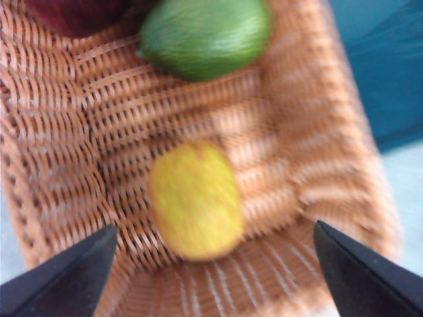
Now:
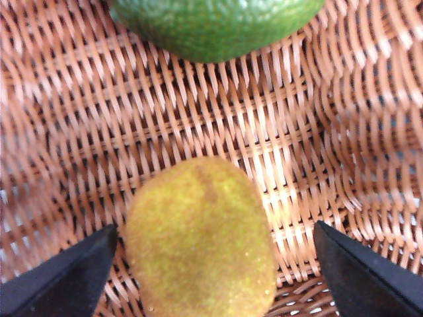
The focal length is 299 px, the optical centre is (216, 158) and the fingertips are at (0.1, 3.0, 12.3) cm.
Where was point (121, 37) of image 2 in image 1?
[141, 68]
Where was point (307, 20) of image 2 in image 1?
[258, 56]
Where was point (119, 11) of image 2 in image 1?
[145, 51]
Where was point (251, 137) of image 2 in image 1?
[229, 133]
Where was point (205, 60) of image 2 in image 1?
[196, 80]
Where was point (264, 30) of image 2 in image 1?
[232, 62]
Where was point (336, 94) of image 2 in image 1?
[284, 101]
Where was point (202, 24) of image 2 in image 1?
[194, 58]
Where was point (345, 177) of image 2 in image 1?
[293, 160]
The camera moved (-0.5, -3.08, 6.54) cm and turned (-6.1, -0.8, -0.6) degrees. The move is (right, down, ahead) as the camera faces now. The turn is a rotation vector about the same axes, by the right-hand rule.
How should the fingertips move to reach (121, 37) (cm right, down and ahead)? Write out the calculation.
Match in image 1: (141, 68)
Lens distortion: small
Without the rotation = (141, 68) rotated by (6.1, 0.8, 0.6) degrees = (144, 32)
Shift in x = 144 − 121 = 23 px
Pixels from centre = 144 − 216 = -72 px
Depth = (focal length × move right − pixels from centre × move ahead) ÷ shift = (299 × (-0.5) − (-72) × 6.54) ÷ 23 = (-149.5 − (-470.88)) ÷ 23 = 321.38 ÷ 23 = 14.0 cm
Right of the camera = (x − centre x) × depth ÷ focal length = (121 − 216) × 14.0 ÷ 299 = -4.4 cm
Down from the camera = (y − centre y) × depth ÷ focal length = (37 − 158) × 14.0 ÷ 299 = -5.7 cm
Offset = (right, down, depth) − fingertips = (-4.4, -5.7, 14.0) − (0.1, 3.0, 12.3) = (-4.5, -8.7, 1.7) cm
Between the fingers? no
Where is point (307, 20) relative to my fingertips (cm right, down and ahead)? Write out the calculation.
Match in image 1: (258, 56)
Lens distortion: small
Without the rotation = (258, 56) rotated by (6.1, 0.8, 0.6) degrees = (265, 19)
Shift in x = 265 − 307 = -42 px
Pixels from centre = 265 − 216 = 49 px
Depth = (focal length × move right − pixels from centre × move ahead) ÷ shift = (299 × (-0.5) − 49 × 6.54) ÷ (-42) = (-149.5 − 320.46) ÷ (-42) = -469.96 ÷ (-42) = 11.2 cm
Right of the camera = (x − centre x) × depth ÷ focal length = (307 − 216) × 11.2 ÷ 299 = 3.4 cm
Down from the camera = (y − centre y) × depth ÷ focal length = (20 − 158) × 11.2 ÷ 299 = -5.2 cm
Offset = (right, down, depth) − fingertips = (3.4, -5.2, 11.2) − (0.1, 3.0, 12.3) = (3.3, -8.2, -1.1) cm
Between the fingers? no
